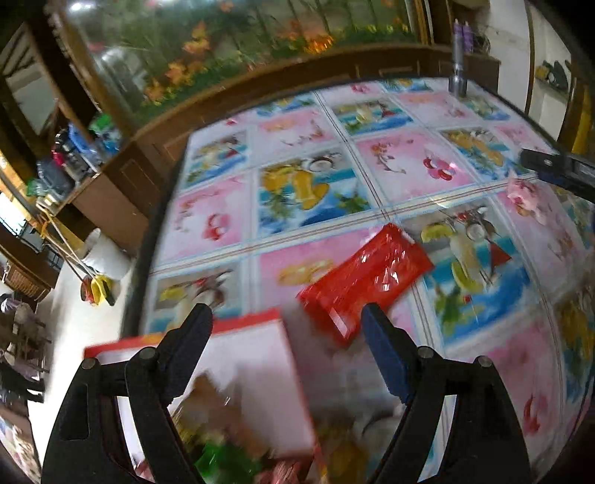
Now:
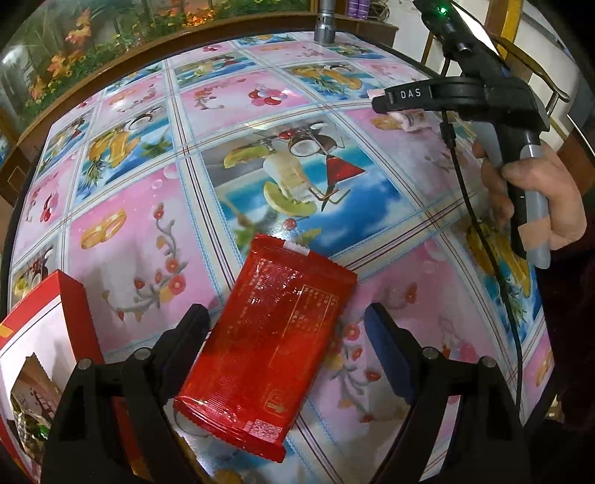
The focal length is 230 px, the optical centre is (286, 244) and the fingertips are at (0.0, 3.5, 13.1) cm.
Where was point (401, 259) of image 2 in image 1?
[523, 331]
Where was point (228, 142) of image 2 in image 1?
[421, 215]
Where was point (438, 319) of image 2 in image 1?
[533, 377]
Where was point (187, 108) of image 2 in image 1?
[370, 164]
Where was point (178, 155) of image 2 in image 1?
[379, 217]
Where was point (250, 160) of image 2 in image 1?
[440, 238]
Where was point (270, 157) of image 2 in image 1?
[454, 238]
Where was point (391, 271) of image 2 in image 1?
[517, 339]
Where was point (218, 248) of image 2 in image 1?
[421, 311]
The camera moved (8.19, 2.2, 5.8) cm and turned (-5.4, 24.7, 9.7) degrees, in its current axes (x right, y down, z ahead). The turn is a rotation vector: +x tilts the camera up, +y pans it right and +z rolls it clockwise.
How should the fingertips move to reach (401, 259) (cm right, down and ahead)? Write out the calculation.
In image 1: (523, 331)
Lens distortion: too large to triangulate
Depth by eye: about 13.3 cm
Right of the camera: about 7.4 cm
Down from the camera: about 1.0 cm
Offset = (right, down, depth) - fingertips = (7.4, 1.0, 13.3) - (0.0, 3.5, 13.1) = (7.4, -2.5, 0.2) cm
Would closing now pinch that exact spot? no
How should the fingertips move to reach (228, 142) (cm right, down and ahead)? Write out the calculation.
In image 1: (421, 215)
Lens distortion: too large to triangulate
Depth by eye: about 18.0 cm
Right of the camera: about -5.0 cm
Down from the camera: about -8.7 cm
Offset = (right, down, depth) - fingertips = (-5.0, -8.7, 18.0) - (0.0, 3.5, 13.1) = (-5.0, -12.2, 4.9) cm
Would closing now pinch that exact spot? no
